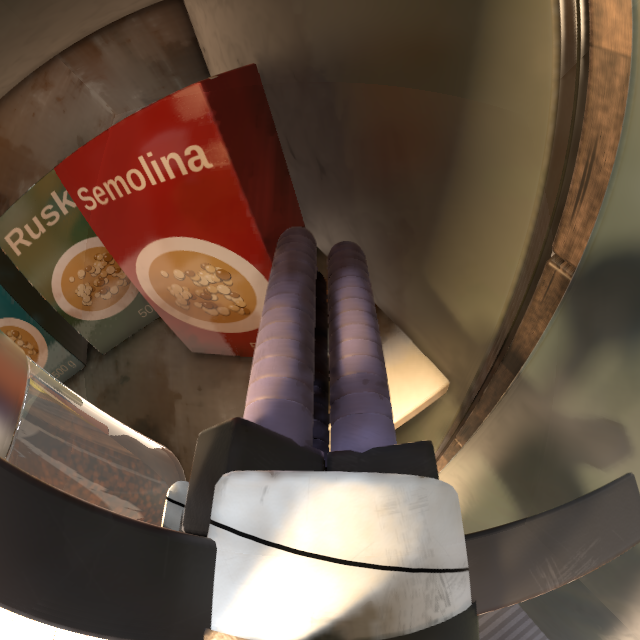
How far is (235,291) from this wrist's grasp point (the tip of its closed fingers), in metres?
0.055

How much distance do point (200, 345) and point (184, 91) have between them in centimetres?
18.6

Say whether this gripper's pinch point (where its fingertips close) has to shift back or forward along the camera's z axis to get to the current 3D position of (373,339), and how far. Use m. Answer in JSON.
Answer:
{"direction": "back", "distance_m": 0.049}

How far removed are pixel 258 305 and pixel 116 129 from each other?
12.0 centimetres

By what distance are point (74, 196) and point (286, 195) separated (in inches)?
4.88

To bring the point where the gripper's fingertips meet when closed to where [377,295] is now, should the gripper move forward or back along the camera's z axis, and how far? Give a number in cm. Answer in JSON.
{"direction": "forward", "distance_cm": 8.5}

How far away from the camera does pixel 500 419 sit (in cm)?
13.6

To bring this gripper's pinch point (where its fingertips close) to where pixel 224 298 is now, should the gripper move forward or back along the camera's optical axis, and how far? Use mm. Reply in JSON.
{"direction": "forward", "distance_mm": 34}

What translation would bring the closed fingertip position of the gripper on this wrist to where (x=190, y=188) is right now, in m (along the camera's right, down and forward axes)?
(-0.054, -0.026, -0.025)

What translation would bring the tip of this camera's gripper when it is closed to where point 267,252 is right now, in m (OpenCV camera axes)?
(-0.023, -0.001, -0.001)

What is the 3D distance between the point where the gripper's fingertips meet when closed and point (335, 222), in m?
0.094

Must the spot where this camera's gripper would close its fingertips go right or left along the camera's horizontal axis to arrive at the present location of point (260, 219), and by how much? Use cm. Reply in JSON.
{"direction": "left", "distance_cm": 2.5}

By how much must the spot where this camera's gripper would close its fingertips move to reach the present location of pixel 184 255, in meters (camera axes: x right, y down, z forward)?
(-0.071, -0.004, 0.009)

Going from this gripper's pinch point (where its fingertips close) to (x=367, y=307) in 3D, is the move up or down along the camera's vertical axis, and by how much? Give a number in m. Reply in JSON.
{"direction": "down", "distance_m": 0.026}

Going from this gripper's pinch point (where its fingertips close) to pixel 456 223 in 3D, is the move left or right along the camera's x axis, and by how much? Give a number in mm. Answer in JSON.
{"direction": "right", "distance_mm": 55}

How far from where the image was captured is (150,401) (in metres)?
0.218

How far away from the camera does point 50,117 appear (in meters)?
0.210

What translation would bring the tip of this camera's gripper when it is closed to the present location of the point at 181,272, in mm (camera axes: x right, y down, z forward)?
(-78, 3, 21)

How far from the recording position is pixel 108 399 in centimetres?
22.8

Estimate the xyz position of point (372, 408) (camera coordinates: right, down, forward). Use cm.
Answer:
(1.3, 2.2, 7.1)
